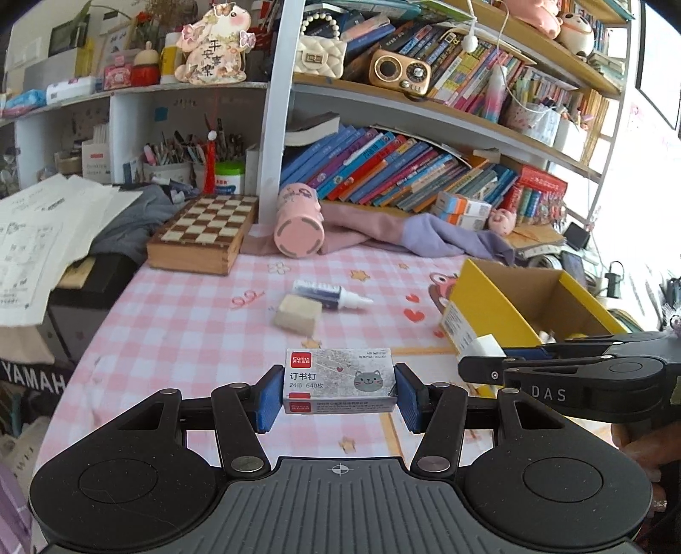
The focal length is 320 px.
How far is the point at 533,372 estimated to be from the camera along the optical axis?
0.430ft

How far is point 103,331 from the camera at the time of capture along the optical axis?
33.7 cm

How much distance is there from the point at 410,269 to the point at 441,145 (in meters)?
0.353

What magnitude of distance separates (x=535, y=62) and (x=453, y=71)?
0.921 ft

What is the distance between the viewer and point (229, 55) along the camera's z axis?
1.530ft

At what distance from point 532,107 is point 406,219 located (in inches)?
17.78

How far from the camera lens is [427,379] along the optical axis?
384 millimetres

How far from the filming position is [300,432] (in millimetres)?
294

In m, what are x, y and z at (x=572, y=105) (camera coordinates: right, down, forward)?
(0.695, -0.571, 0.644)

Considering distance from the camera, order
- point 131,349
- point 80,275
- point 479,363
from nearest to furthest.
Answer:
point 479,363 → point 131,349 → point 80,275

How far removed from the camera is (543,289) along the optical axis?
0.491 metres

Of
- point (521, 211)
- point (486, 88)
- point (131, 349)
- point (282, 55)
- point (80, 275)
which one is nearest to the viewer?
point (131, 349)

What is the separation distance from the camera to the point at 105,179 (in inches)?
24.47

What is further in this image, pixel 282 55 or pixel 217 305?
pixel 282 55

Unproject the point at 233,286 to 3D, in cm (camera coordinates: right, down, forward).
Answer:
(-16.9, -1.3, 47.6)

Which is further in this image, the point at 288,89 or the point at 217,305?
the point at 288,89

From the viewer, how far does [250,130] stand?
81.0cm

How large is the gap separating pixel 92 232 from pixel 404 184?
705 mm

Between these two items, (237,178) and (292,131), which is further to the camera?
(237,178)

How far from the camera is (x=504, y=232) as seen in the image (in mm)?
750

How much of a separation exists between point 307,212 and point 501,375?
17.70 inches

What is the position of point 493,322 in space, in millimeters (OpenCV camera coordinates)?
(186, 35, 360)

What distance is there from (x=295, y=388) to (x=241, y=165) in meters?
0.710
